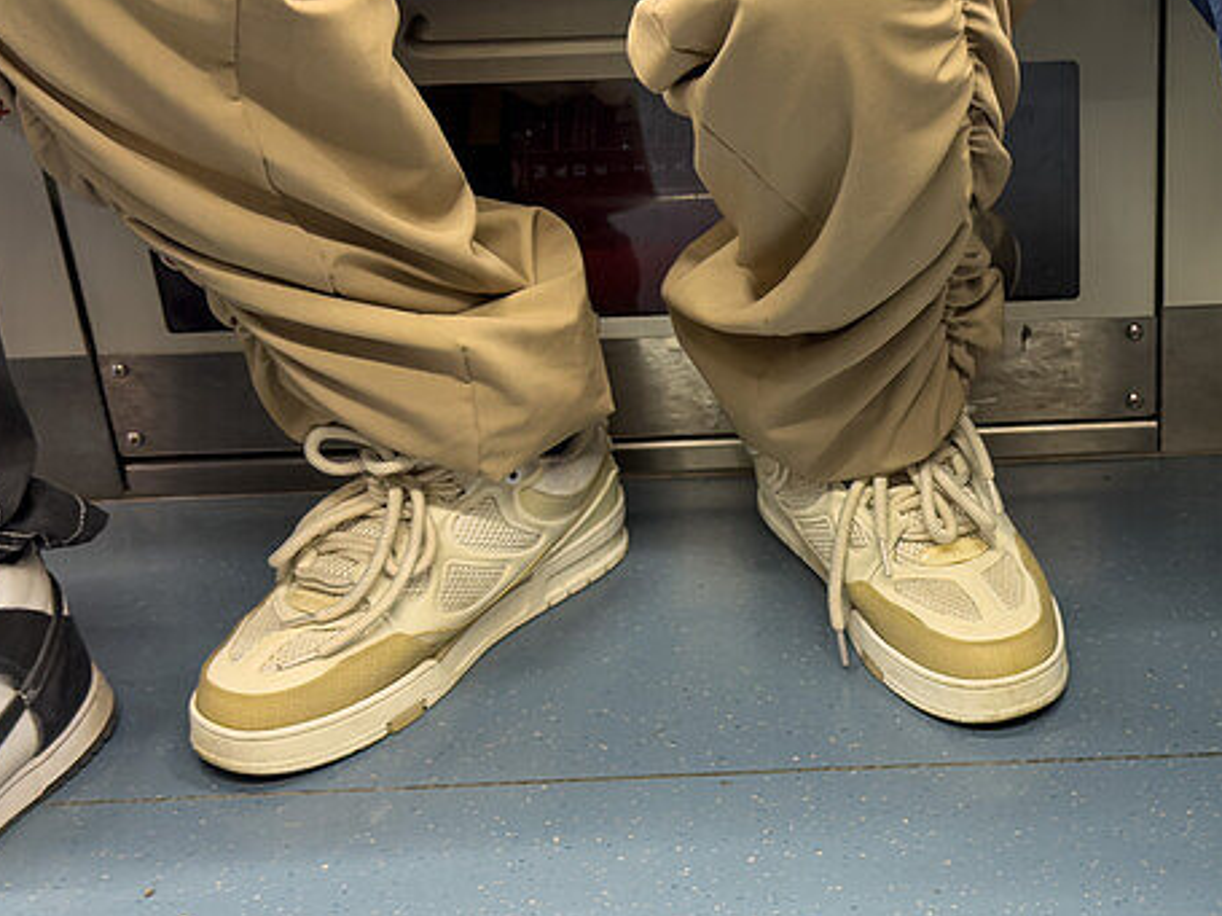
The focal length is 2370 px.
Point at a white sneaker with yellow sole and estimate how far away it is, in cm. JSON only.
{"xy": [398, 594], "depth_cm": 130.9}
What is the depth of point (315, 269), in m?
1.19
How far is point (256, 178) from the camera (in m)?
1.16
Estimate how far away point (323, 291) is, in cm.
121.5
